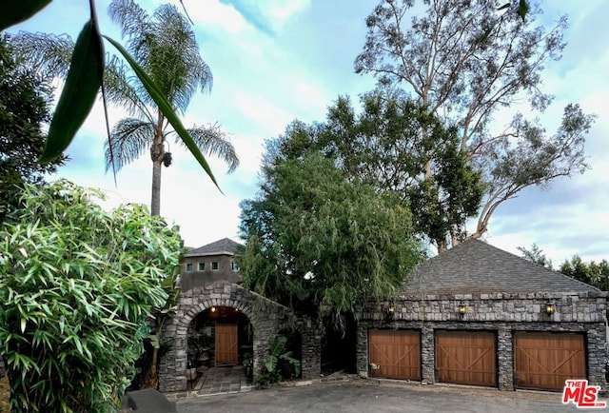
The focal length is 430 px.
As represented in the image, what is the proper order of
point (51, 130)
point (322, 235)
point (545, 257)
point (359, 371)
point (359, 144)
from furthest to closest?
point (545, 257)
point (359, 144)
point (359, 371)
point (322, 235)
point (51, 130)

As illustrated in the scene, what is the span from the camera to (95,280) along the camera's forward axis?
17.5 ft

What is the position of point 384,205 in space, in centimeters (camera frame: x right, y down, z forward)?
(200, -4, 1080)

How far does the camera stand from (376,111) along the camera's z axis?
45.8 feet

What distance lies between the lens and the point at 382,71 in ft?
56.6

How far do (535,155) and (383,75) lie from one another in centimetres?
668

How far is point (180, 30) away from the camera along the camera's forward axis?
9.90 metres

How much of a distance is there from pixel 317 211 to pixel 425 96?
9.00 meters

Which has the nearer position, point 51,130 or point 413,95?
point 51,130

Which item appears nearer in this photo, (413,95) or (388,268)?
(388,268)

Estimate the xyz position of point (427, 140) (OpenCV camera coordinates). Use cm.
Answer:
(397, -213, 1398)

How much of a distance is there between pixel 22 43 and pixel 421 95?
1366 cm

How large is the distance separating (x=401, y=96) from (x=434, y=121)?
186 centimetres

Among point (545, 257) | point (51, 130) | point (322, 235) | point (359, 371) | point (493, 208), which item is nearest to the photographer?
point (51, 130)

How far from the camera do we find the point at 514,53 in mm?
16594

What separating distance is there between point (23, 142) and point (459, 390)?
10.4m

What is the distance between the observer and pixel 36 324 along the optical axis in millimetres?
5094

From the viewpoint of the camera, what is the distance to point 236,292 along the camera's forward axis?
442 inches

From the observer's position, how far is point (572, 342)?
998 cm

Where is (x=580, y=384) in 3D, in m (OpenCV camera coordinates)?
(6.07, 3.92, 9.52)

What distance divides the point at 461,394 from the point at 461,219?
20.5ft

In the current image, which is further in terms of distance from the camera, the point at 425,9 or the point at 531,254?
the point at 531,254

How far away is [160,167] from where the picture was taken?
33.7ft
